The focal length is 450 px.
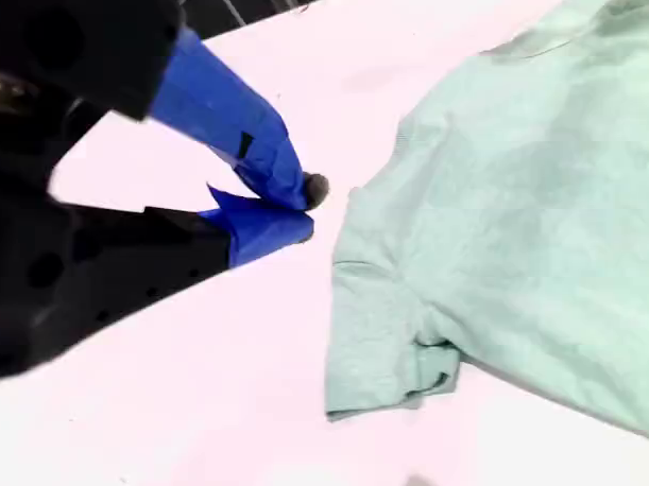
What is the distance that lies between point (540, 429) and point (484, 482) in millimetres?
26

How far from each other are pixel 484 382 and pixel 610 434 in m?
0.04

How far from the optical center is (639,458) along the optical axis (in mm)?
126

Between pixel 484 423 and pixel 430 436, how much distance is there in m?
0.02

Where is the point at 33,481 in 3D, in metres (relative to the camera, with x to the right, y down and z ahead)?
(-0.179, 0.162, 0.305)

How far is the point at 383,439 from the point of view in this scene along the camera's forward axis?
0.578ft

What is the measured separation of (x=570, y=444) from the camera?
0.14 metres

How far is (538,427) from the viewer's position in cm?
14.5

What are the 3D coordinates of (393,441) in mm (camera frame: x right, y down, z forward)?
(26, 82, 173)

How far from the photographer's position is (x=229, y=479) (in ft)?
0.70

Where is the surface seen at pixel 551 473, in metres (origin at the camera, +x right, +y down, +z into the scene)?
(0.068, 0.076, 0.138)

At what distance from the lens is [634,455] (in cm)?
12.7

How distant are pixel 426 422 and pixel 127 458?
18.1 cm

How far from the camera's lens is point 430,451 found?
0.16 meters

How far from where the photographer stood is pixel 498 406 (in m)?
0.15

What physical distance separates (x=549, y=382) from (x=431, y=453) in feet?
0.17

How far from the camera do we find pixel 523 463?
14.4 cm
